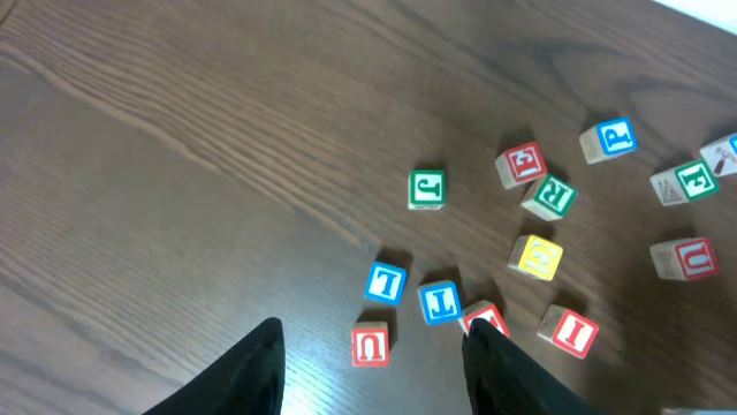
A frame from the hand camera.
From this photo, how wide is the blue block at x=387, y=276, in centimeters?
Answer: Around 3.0 cm across.
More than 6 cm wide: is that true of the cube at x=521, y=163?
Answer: No.
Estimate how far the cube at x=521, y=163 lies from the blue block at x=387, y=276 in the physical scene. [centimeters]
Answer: Somewhere around 15.1 cm.
